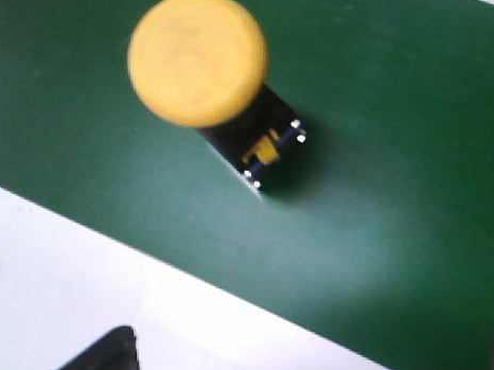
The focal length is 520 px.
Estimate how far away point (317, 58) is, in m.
0.219
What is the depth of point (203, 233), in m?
0.211
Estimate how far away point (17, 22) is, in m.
0.234
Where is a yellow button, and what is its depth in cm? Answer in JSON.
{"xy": [198, 49], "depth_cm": 13.9}
